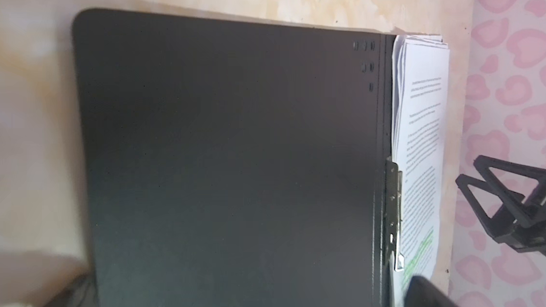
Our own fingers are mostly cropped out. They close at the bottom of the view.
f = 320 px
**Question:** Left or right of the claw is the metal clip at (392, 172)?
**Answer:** right

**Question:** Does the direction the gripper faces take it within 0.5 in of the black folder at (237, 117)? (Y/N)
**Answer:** N

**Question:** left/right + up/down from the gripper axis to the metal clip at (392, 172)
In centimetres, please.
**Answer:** right 13.8, then down 9.8

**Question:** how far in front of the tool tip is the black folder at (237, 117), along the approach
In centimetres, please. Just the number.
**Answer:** 5.8

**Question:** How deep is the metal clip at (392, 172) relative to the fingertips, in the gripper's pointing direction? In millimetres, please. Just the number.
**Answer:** 182

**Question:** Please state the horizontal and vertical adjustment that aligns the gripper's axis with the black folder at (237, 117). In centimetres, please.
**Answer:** left 0.3, then up 2.3

